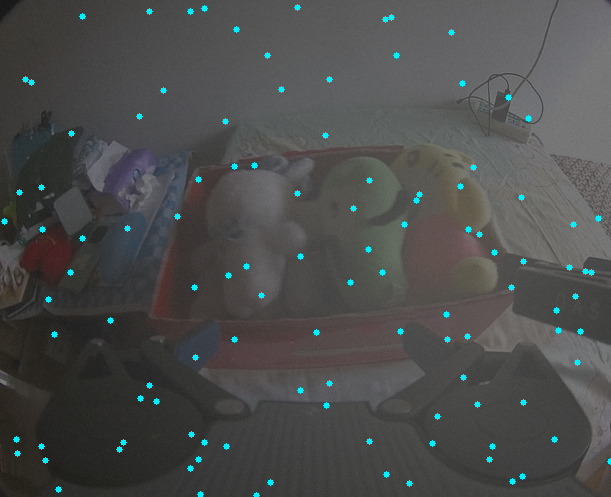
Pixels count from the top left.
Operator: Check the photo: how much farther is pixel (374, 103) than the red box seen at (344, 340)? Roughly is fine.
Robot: Relative to the camera, pixel (374, 103) is deeper than the red box seen at (344, 340) by 41 centimetres.
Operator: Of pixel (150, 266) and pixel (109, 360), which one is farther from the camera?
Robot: Checking pixel (109, 360) against pixel (150, 266), the farther from the camera turns out to be pixel (150, 266).
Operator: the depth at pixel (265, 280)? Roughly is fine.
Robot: Along the camera's viewing axis, pixel (265, 280) is 20 centimetres out.
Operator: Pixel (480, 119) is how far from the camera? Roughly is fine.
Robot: Pixel (480, 119) appears at a camera distance of 55 centimetres.
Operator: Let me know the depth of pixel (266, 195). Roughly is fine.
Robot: From the viewpoint of this photo, pixel (266, 195) is 22 centimetres away.
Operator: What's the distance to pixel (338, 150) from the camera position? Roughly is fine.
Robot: Looking through the camera, pixel (338, 150) is about 29 centimetres away.
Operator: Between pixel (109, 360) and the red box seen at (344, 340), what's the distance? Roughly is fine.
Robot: The actual distance between pixel (109, 360) and the red box seen at (344, 340) is close to 17 centimetres.
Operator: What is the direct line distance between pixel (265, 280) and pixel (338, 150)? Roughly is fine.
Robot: Between pixel (265, 280) and pixel (338, 150), the distance is 17 centimetres.
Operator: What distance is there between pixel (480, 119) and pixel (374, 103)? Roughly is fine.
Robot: Straight-line distance, pixel (480, 119) to pixel (374, 103): 27 centimetres.
